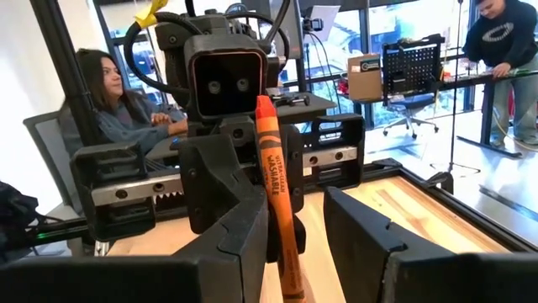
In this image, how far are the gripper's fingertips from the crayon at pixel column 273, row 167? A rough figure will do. 2 centimetres
